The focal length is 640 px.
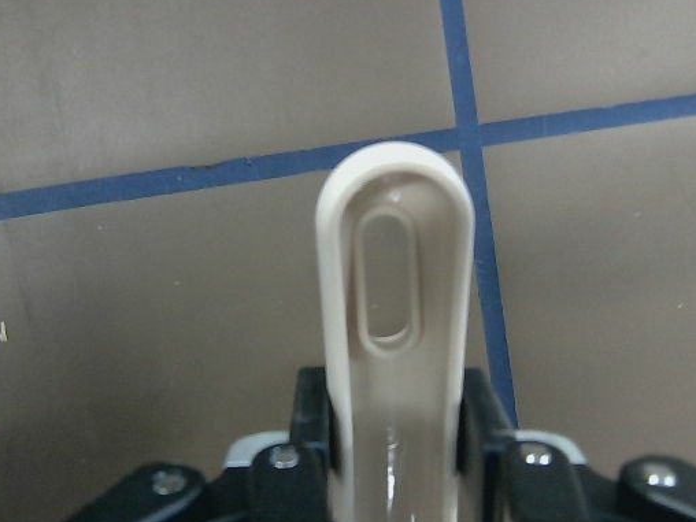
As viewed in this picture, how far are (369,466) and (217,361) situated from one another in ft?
0.364

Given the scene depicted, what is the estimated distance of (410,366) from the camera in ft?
0.527

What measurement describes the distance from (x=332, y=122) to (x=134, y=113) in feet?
0.256

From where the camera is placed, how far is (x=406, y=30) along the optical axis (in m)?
0.262

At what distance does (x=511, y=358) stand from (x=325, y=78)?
0.145 meters

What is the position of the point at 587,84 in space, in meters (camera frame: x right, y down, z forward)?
(0.104, -0.077, 0.276)

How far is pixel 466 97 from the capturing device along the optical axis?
0.881ft

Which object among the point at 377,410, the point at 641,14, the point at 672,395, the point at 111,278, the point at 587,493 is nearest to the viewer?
the point at 587,493

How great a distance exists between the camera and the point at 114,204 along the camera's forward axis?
0.253m

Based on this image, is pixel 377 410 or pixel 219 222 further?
pixel 219 222

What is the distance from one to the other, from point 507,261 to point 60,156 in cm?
18.8

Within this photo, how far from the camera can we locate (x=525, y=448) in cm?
11.3

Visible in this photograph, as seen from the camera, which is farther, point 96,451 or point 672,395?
point 672,395

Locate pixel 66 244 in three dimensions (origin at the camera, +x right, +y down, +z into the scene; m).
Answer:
(-0.111, -0.006, 0.251)

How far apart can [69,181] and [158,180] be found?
3.4 centimetres

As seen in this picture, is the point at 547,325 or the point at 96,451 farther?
the point at 547,325

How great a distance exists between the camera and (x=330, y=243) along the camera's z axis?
136mm

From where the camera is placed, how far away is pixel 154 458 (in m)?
0.266

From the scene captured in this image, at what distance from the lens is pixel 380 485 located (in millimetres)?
175

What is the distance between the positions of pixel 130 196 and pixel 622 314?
0.219m

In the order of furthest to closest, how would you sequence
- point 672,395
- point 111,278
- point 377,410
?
point 672,395 → point 111,278 → point 377,410

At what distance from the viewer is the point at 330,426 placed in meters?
0.149

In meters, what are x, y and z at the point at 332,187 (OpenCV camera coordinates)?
(-0.003, -0.016, 0.134)
